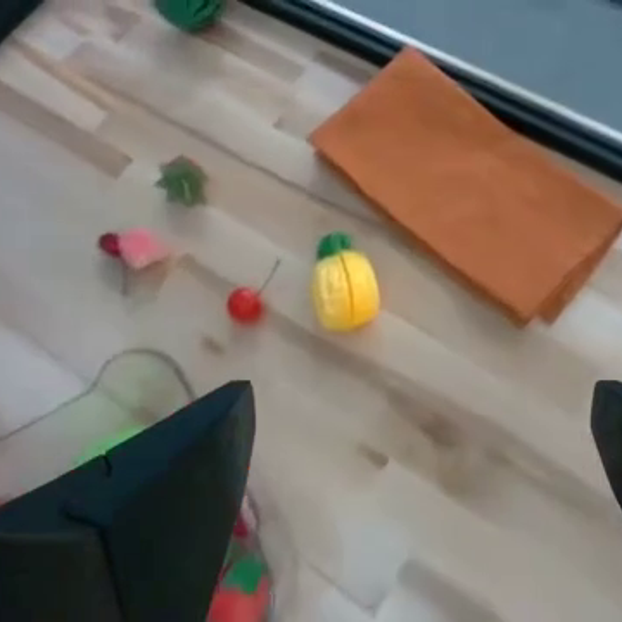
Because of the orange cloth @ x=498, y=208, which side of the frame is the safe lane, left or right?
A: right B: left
B
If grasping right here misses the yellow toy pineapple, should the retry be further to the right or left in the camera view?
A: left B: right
A
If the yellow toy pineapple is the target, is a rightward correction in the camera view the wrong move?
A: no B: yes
B
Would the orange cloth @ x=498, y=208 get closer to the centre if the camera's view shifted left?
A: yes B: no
B
